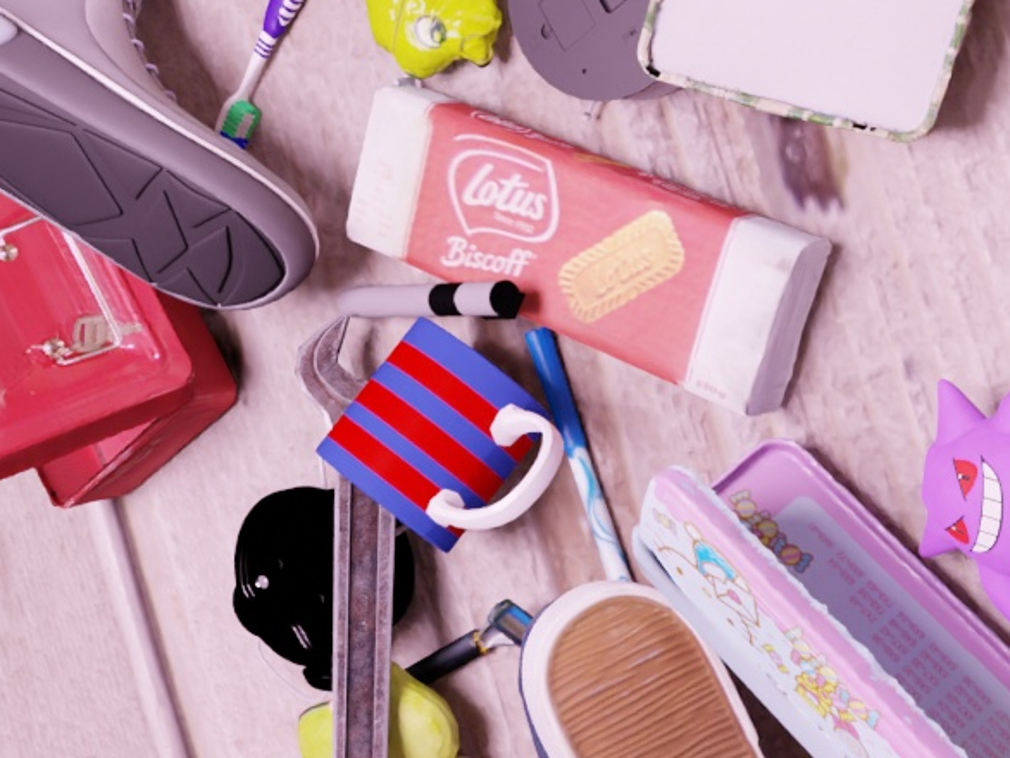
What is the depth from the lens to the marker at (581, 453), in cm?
70.7
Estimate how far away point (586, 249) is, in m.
0.661
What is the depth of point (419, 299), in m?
0.709
